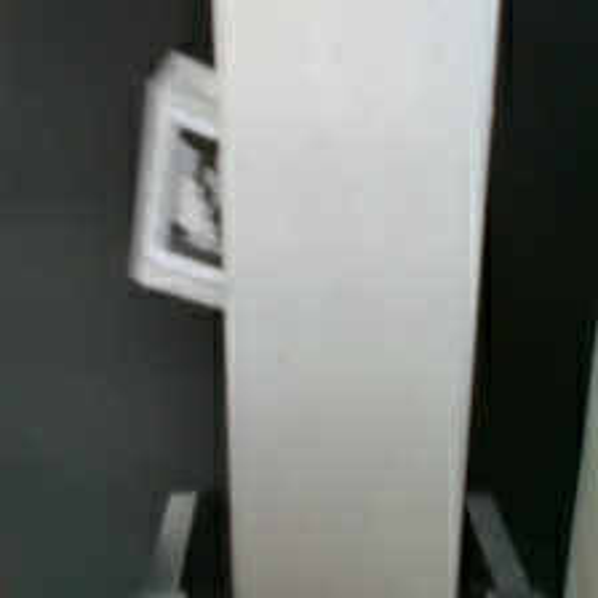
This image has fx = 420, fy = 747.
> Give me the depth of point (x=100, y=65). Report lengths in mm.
121 mm
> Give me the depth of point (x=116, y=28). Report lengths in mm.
120 mm
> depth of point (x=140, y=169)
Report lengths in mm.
129 mm
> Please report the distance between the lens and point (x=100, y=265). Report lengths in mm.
135 mm
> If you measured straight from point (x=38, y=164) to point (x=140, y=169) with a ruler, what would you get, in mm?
30 mm
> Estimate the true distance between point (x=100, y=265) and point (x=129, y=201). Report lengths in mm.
16 mm
